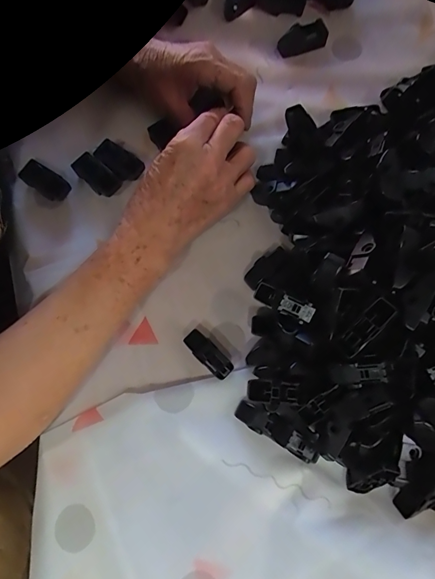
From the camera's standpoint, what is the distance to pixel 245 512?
0.949ft

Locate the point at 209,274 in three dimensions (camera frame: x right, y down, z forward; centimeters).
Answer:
(-0.8, -1.4, 36.3)

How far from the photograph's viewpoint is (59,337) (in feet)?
0.970

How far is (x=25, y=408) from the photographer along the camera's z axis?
28.0cm

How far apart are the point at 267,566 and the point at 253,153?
33.2 cm

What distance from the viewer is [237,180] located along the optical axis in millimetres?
344

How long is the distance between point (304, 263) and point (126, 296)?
5.70 inches

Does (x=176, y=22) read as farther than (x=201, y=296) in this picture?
Yes

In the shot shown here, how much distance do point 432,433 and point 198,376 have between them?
181mm

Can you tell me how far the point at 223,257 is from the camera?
0.366 m

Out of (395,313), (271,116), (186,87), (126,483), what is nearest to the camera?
(395,313)

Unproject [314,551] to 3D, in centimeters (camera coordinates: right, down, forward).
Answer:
(6.9, 18.7, 27.6)

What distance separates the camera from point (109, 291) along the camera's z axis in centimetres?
30.6

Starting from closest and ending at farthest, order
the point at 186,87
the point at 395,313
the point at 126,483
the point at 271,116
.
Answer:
the point at 395,313 < the point at 126,483 < the point at 186,87 < the point at 271,116

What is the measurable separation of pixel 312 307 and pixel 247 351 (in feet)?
0.242

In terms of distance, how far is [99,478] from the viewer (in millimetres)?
303

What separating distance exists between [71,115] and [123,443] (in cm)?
31.6

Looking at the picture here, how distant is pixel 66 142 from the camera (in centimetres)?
39.0

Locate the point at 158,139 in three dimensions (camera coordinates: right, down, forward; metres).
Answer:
(-0.057, -0.146, 0.378)

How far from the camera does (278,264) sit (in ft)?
1.099

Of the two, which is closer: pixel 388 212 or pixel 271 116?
pixel 388 212

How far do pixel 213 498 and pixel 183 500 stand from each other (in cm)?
2.3
